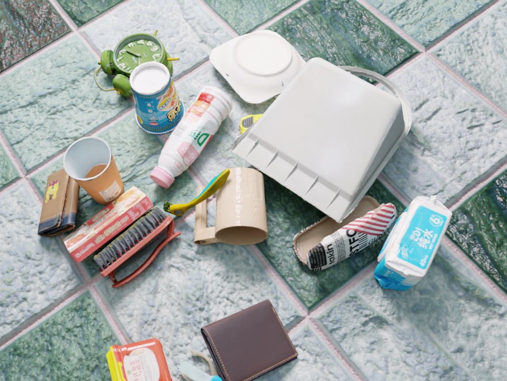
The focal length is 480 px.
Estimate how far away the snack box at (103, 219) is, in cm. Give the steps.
Endpoints: (69, 252), (145, 194)
Actual span ≈ 15.9 cm
Span in pixels = sqrt((145 - 69)^2 + (252 - 194)^2) = 96 px
Distance from the camera = focal length * actual span / span in pixels = 480 * 15.9 / 96 = 79.5 cm
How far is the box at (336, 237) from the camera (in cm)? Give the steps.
Endpoints: (297, 258), (394, 205)
Actual span ≈ 17.4 cm
Span in pixels = sqrt((394 - 297)^2 + (258 - 205)^2) = 111 px
Distance from the camera = focal length * actual span / span in pixels = 480 * 17.4 / 111 = 75.2 cm
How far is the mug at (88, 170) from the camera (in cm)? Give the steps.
Endpoints: (72, 143), (122, 193)
Actual span ≈ 11.9 cm
Span in pixels = sqrt((122 - 72)^2 + (193 - 143)^2) = 71 px
Distance from the camera = focal length * actual span / span in pixels = 480 * 11.9 / 71 = 80.5 cm
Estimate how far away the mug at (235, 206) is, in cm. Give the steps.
Endpoints: (233, 168), (232, 244)
Actual span ≈ 12.5 cm
Span in pixels = sqrt((233 - 232)^2 + (244 - 168)^2) = 76 px
Distance from the camera = focal length * actual span / span in pixels = 480 * 12.5 / 76 = 78.9 cm
